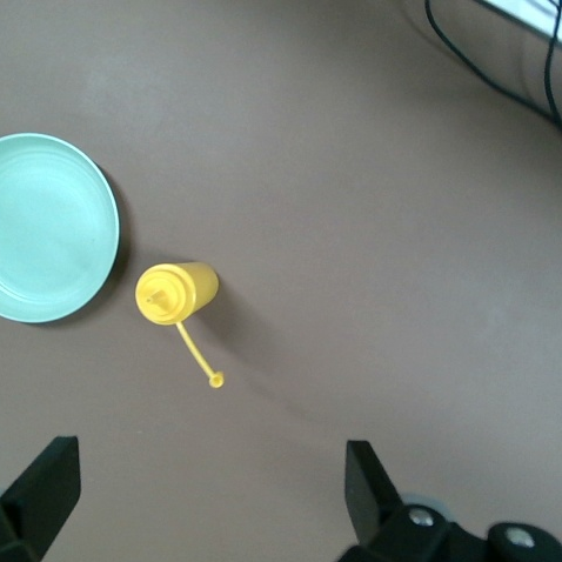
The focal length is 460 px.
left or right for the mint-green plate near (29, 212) left
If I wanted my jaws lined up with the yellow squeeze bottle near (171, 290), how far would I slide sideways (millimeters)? 44 millimeters left
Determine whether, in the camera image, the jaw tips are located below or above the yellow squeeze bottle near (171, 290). below
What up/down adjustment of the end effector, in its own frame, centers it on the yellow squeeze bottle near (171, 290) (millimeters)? 34 millimeters up
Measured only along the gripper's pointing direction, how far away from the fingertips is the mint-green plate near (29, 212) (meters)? 0.35 meters
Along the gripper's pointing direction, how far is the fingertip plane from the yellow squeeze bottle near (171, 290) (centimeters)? 18 centimeters
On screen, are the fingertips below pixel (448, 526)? no
